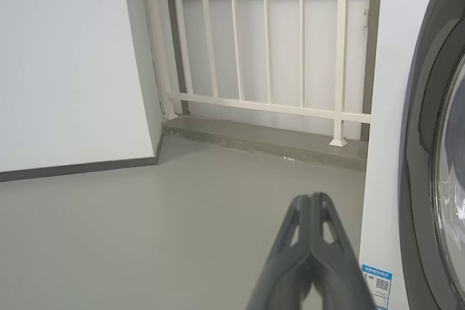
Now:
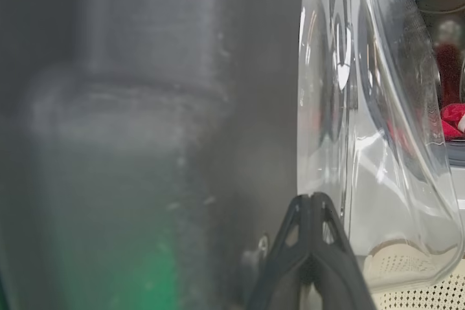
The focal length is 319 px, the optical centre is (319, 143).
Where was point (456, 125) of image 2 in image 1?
out of view
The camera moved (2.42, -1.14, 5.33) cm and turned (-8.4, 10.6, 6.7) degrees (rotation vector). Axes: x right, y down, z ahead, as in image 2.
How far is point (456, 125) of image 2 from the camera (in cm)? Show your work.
In image 1: out of view, so can't triangulate
Depth ≈ 53.5 cm
